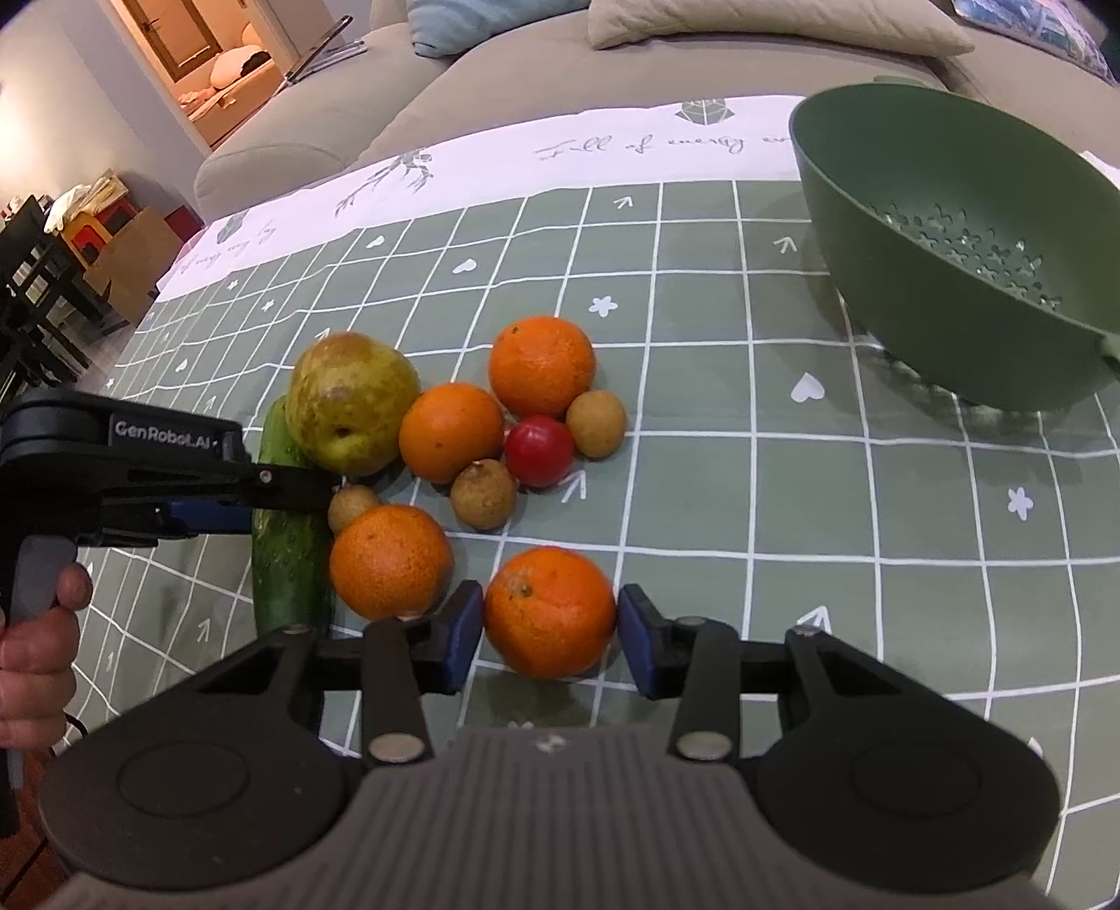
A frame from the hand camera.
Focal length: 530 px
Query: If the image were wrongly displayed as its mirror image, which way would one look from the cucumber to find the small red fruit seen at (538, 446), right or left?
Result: Left.
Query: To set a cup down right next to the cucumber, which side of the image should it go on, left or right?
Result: Left.
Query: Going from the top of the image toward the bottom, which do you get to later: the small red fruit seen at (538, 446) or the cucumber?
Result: The cucumber.
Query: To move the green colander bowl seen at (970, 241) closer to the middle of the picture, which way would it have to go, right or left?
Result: Left.
